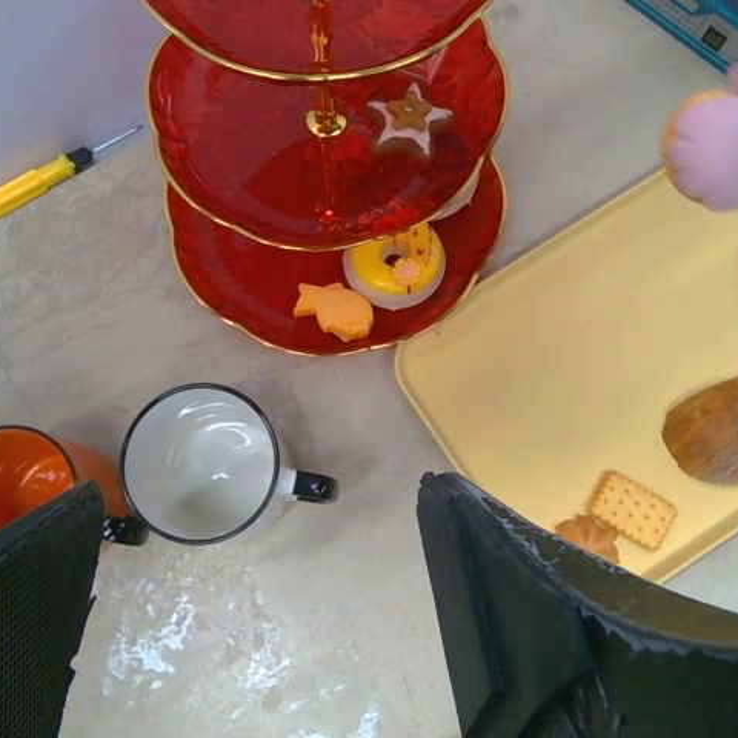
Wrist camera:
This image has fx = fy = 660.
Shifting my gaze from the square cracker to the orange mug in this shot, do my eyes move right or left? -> Left.
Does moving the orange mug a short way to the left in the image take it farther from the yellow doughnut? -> Yes.
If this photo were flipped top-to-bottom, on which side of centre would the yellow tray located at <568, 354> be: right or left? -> Right.
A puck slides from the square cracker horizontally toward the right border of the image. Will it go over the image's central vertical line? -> No.
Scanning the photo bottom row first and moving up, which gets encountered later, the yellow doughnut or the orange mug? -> The yellow doughnut.
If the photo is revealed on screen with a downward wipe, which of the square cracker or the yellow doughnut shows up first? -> The yellow doughnut.
